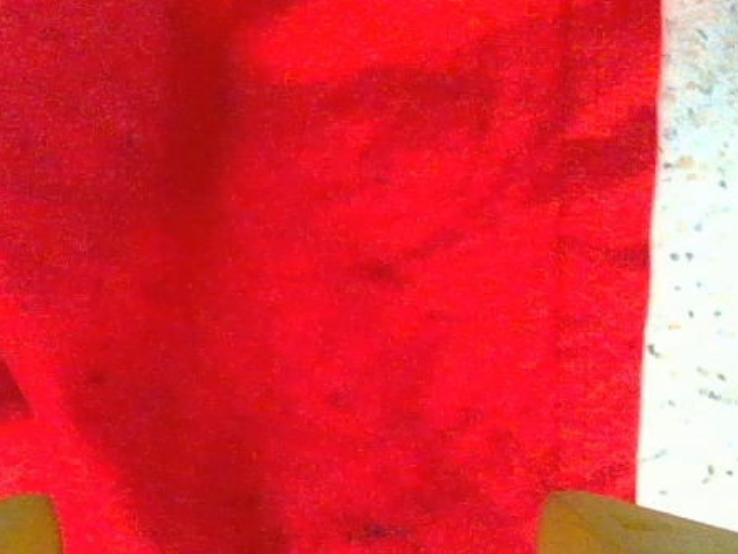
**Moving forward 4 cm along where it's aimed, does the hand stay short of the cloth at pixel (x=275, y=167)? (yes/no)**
Yes.

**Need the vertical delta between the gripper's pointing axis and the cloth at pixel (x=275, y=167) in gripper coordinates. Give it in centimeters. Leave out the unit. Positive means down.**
-2.5

